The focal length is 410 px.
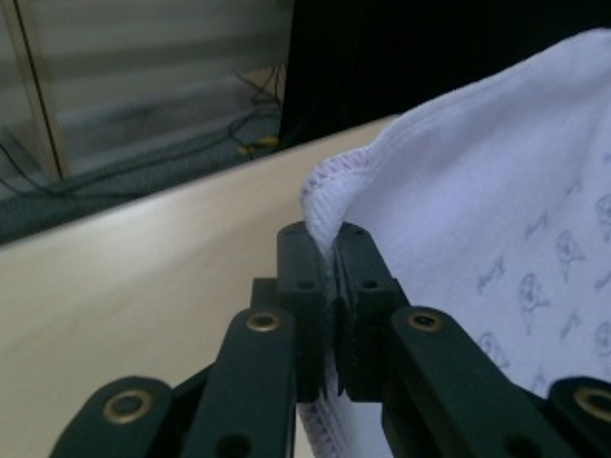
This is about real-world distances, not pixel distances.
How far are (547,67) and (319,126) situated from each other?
1.15m

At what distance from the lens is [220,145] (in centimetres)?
175.4

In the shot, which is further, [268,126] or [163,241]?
[268,126]

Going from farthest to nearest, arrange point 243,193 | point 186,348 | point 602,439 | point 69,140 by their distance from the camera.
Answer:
1. point 69,140
2. point 243,193
3. point 186,348
4. point 602,439

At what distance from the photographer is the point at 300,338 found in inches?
3.09

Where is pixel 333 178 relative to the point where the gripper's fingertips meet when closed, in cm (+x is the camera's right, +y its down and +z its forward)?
(0.5, -2.2, 1.1)

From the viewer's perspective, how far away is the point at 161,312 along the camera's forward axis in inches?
12.57

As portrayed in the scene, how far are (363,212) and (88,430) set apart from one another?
108 mm

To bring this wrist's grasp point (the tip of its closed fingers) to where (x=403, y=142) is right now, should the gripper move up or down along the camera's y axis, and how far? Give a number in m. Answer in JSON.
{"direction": "up", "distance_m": 0.037}

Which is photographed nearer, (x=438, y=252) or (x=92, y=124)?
(x=438, y=252)

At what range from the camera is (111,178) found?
4.738 feet

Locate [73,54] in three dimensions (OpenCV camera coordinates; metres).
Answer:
(-0.721, -0.544, 1.230)

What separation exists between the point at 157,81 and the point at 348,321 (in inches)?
64.41

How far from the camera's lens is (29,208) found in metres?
1.25

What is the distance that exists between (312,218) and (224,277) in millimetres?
262

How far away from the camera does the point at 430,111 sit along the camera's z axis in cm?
15.2

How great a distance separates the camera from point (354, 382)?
0.262ft

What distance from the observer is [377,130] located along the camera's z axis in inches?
24.93

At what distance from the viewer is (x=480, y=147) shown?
0.580 feet

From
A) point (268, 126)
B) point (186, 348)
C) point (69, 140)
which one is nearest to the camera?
point (186, 348)

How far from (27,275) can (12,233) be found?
106.3 cm

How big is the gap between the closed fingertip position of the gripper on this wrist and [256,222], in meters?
0.32

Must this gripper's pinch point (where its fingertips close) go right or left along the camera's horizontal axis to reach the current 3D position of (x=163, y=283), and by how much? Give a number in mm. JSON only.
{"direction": "left", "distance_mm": 123}

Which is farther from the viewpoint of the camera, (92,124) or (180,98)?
(180,98)

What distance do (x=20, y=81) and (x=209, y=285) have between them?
1.20 metres

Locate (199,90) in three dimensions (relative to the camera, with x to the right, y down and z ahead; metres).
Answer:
(-0.531, -0.691, 2.029)

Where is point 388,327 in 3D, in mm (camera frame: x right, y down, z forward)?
(14, 17, 72)
